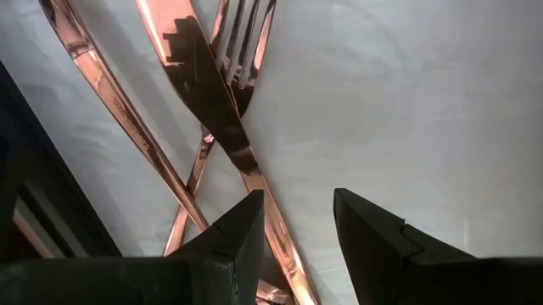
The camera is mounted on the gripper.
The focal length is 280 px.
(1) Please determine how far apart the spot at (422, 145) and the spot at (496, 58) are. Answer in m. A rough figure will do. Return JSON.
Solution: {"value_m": 0.04}
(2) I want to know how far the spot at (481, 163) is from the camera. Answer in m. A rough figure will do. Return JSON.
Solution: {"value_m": 0.13}
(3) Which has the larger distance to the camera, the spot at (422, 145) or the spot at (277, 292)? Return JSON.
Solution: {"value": "spot at (277, 292)"}
